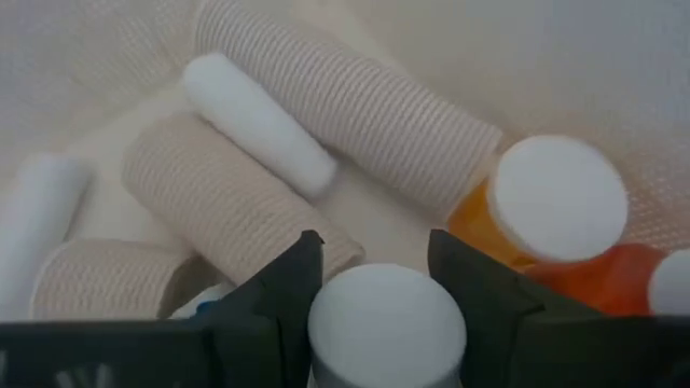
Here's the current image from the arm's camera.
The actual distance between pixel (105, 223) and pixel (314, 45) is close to fifteen centimetres.
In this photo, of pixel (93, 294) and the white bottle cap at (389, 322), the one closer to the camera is the white bottle cap at (389, 322).
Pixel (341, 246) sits fourteen centimetres from the camera.
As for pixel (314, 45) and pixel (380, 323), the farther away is pixel (314, 45).
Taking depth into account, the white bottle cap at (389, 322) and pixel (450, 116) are eleven centimetres apart.
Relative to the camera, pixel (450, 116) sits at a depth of sixteen centimetres.
